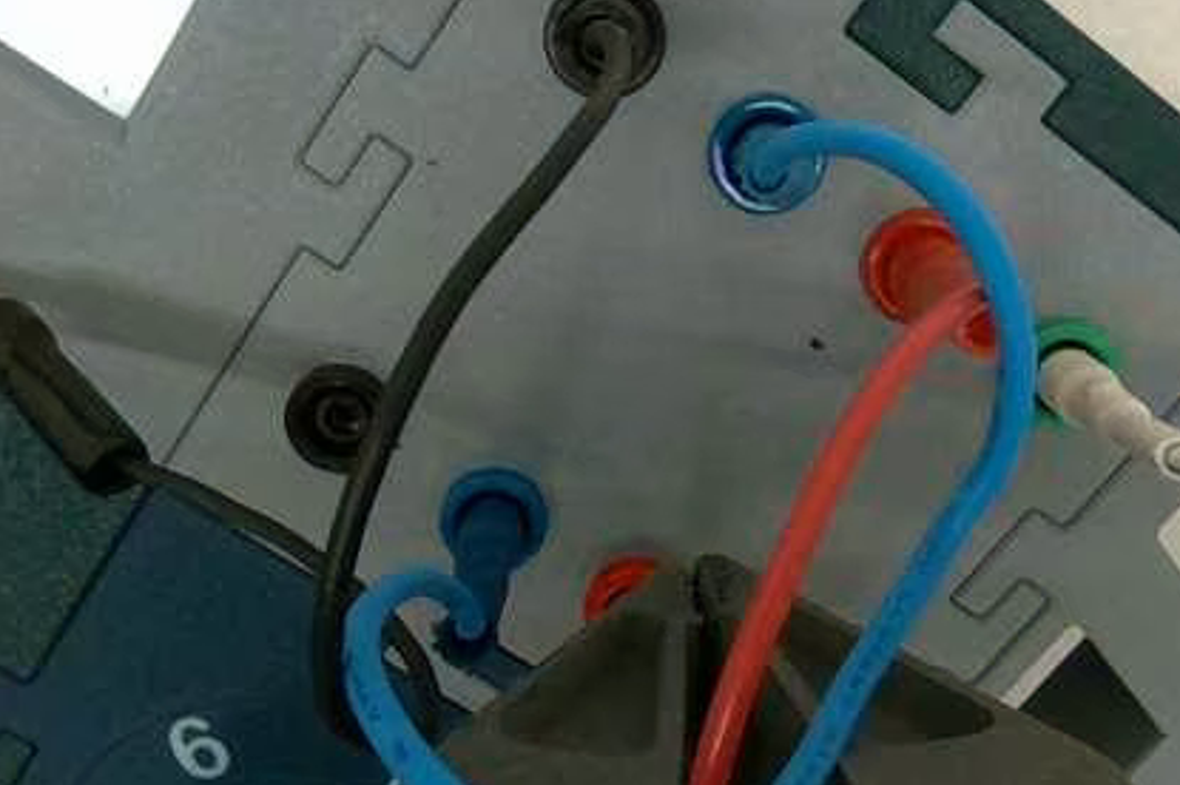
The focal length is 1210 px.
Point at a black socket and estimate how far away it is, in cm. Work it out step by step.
Location: (334, 399)
Edges: (310, 462), (346, 366)
Apparent size = sqrt((346 - 310)^2 + (462 - 366)^2) = 103 px
Physical size: about 1.3 cm
Distance from the camera = focal length * physical size / apparent size = 1210 * 1.3 / 103 = 15.3 cm
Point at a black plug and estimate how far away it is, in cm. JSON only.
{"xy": [7, 342], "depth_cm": 13.6}
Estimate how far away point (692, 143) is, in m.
0.142
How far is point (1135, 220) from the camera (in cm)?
14.4
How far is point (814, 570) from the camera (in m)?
0.160
